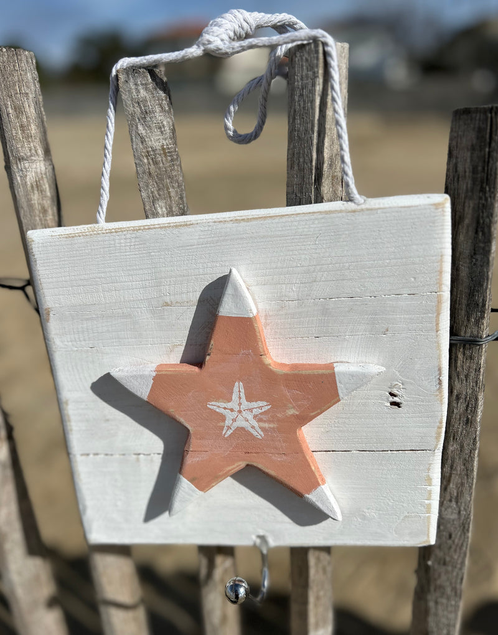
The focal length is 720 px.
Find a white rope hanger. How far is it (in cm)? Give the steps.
Location: (230, 45)
Endpoints: (108, 108), (337, 60)
Apparent size = sqrt((337 - 108)**2 + (108 - 60)**2) = 234 px
Physical size ~ 14.4 cm
Depth = focal length * physical size / apparent size = 720 * 14.4 / 234 = 44.3 cm
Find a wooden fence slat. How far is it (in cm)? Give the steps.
Location: (153, 142)
Endpoints: (139, 68), (168, 215)
Apparent size = sqrt((168 - 139)**2 + (215 - 68)**2) = 150 px
Physical size ~ 9.8 cm
Depth = focal length * physical size / apparent size = 720 * 9.8 / 150 = 47.0 cm
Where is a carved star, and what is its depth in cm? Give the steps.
Location: (244, 416)
Endpoints: (119, 368), (340, 511)
Apparent size = sqrt((340 - 119)**2 + (511 - 368)**2) = 263 px
Physical size ~ 16.9 cm
Depth = focal length * physical size / apparent size = 720 * 16.9 / 263 = 46.3 cm
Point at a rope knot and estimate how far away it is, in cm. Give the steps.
Location: (227, 31)
Endpoints: (202, 48), (257, 13)
Apparent size = sqrt((257 - 202)**2 + (48 - 13)**2) = 65 px
Physical size ~ 4.0 cm
Depth = focal length * physical size / apparent size = 720 * 4.0 / 65 = 44.3 cm
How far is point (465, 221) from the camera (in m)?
0.45
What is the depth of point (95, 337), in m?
0.48
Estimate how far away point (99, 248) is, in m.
0.46
